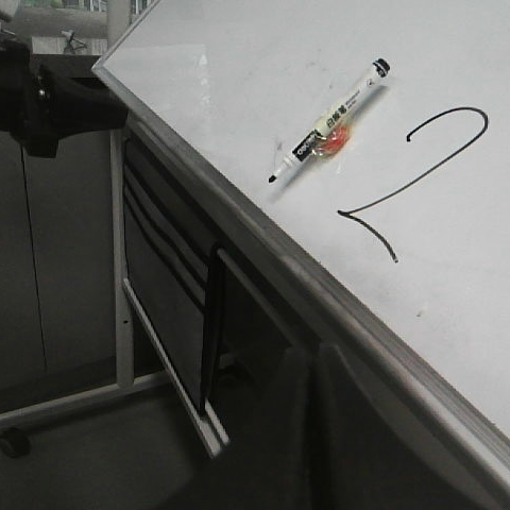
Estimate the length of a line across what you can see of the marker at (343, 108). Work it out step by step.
True size ≈ 13.7 cm
Endpoints: (271, 182), (387, 64)
Size in the image = √((387 - 271)² + (182 - 64)²) = 165 px
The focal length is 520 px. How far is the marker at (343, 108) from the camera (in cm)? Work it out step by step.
Distance from the camera = focal length × true size / size in the image = 520 × 13.7 / 165 = 43.2 cm
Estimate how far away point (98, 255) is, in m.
1.122
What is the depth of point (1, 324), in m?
1.099
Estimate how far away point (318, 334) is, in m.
0.396
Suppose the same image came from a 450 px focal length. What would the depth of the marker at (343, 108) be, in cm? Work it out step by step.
Distance from the camera = focal length × true size / size in the image = 450 × 13.7 / 165 = 37.4 cm
